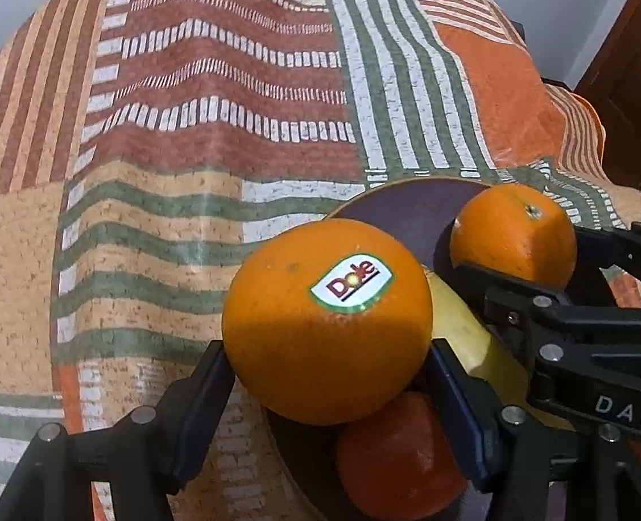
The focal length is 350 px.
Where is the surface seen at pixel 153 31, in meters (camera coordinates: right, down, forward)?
(-0.117, -0.157, 0.183)

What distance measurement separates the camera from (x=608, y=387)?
0.205ft

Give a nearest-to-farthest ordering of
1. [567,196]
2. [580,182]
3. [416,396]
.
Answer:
[416,396] → [567,196] → [580,182]

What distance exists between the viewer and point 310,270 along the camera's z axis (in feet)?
0.31

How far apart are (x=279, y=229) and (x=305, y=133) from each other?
0.240 feet

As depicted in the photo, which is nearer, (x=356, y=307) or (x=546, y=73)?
(x=356, y=307)

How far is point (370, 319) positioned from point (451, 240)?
0.09 meters

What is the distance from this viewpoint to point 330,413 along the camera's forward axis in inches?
3.62

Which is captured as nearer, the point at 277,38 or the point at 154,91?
the point at 154,91

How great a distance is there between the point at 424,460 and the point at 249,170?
0.531 feet

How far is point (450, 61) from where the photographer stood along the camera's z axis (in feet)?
0.82

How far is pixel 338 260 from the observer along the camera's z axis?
0.09 meters

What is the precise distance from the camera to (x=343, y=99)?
0.742ft

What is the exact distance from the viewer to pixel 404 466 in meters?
0.09

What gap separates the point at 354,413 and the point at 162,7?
27.1 cm

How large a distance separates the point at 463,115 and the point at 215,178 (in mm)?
193

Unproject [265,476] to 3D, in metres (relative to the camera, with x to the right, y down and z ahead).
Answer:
(-0.022, 0.085, 0.117)

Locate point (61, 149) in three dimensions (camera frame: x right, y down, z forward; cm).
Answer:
(-16.3, -6.9, 16.7)

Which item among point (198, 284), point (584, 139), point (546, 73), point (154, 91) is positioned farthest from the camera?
point (546, 73)

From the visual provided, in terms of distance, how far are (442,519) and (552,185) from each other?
23.5 centimetres

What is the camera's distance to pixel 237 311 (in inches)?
3.83

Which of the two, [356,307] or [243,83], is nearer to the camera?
[356,307]

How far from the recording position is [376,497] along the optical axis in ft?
0.31
